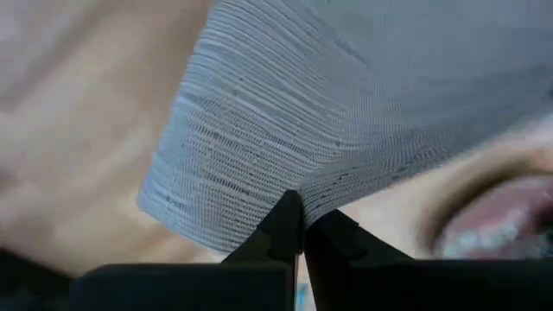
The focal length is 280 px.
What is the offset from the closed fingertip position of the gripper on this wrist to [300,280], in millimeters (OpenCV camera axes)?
(25, 161, 296)

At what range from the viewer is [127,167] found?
0.237m

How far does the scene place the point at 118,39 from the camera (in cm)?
18.4

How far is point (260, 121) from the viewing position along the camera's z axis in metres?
0.212

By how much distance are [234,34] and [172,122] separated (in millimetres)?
81

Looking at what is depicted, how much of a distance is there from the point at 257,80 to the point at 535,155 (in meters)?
0.420

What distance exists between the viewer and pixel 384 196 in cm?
35.0

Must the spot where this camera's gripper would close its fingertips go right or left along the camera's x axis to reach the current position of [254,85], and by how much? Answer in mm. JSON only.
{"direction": "left", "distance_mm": 27}

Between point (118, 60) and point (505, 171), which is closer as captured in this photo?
point (118, 60)

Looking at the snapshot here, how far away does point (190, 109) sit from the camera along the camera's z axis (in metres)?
0.211

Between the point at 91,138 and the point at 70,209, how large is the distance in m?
0.078

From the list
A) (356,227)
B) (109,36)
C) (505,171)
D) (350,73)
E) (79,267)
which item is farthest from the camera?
(505,171)

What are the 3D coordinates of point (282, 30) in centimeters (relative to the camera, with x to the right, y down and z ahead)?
(0.4, -9.4, 20.8)

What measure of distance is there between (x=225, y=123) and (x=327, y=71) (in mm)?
91

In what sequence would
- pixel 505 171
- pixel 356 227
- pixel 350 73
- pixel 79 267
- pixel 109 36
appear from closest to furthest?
pixel 356 227 < pixel 109 36 < pixel 350 73 < pixel 79 267 < pixel 505 171

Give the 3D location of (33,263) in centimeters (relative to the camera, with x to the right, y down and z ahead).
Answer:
(-23.3, 10.2, 26.6)

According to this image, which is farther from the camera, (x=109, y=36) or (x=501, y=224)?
(x=501, y=224)

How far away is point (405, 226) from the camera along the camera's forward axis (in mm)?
402

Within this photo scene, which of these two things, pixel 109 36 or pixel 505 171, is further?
pixel 505 171

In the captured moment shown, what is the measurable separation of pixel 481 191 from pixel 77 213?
1.644 ft

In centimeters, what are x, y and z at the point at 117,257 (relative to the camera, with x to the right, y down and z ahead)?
(-16.7, 10.6, 29.1)

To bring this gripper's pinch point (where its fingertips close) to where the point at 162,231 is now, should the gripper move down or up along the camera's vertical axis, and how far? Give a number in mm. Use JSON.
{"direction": "down", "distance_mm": 58}

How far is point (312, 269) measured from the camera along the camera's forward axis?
8.6cm

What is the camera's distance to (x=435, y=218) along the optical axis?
41.0 cm

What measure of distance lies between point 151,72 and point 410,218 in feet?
1.215

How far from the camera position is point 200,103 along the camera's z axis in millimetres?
210

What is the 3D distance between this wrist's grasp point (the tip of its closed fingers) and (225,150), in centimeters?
11.2
